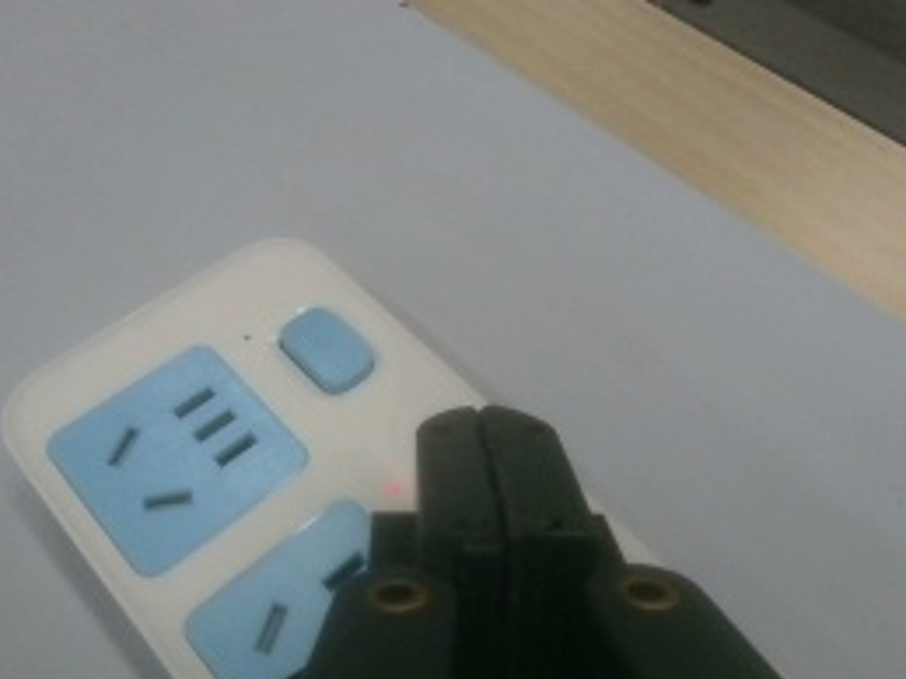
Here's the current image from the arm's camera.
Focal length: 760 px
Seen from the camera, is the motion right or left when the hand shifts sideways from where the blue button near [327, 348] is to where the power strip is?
Left

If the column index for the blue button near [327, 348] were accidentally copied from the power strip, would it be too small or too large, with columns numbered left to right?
Too small

